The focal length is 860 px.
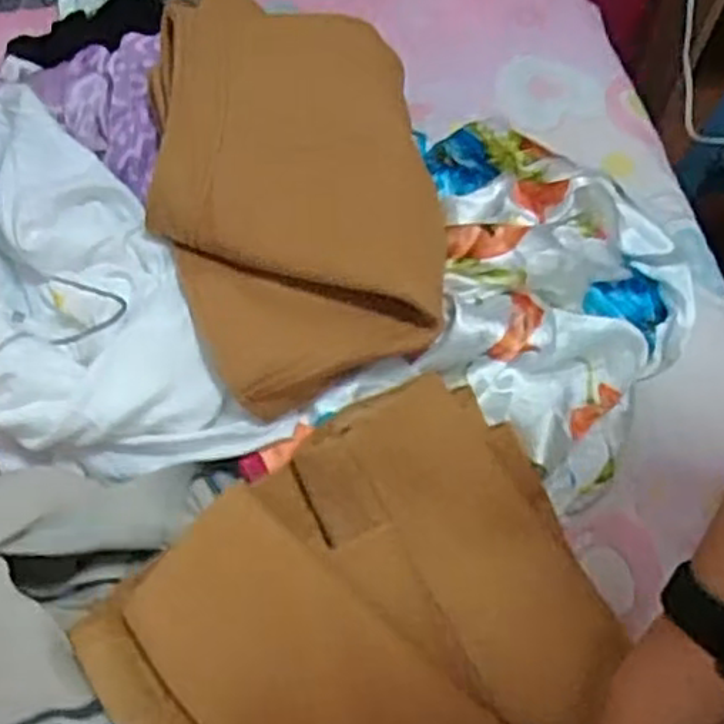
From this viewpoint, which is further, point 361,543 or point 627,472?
point 627,472

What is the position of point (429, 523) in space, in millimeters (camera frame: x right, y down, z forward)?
(43, 105, 592)

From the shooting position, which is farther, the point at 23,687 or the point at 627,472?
the point at 627,472

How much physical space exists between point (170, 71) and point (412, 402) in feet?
1.00

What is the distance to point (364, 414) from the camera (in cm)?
58.9

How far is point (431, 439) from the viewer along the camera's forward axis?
59.6 centimetres

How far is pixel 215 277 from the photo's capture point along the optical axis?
605 mm

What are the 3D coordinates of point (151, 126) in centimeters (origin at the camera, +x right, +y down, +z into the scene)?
(-17.3, -19.5, 67.9)

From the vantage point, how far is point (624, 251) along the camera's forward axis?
732 mm

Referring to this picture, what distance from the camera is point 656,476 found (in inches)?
25.60

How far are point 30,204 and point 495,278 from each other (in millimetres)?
352

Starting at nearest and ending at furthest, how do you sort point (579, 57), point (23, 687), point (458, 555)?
point (23, 687)
point (458, 555)
point (579, 57)

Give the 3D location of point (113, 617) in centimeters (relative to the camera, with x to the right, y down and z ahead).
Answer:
(-15.3, 15.5, 53.0)

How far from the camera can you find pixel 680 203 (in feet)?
2.59

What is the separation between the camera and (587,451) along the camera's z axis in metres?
0.65

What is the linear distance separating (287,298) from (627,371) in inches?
10.40

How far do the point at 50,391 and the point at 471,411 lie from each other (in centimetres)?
29.0

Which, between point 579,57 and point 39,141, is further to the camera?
point 579,57

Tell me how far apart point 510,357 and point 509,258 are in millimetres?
72

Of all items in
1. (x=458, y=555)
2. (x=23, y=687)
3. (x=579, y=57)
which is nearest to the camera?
(x=23, y=687)

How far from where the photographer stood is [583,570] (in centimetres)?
59.7

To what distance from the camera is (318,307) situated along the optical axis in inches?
23.49

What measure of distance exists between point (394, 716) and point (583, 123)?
0.58 metres
